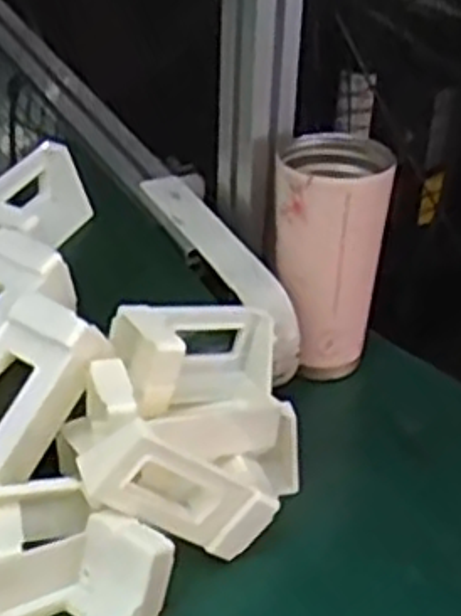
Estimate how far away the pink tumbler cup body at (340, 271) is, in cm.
69.8
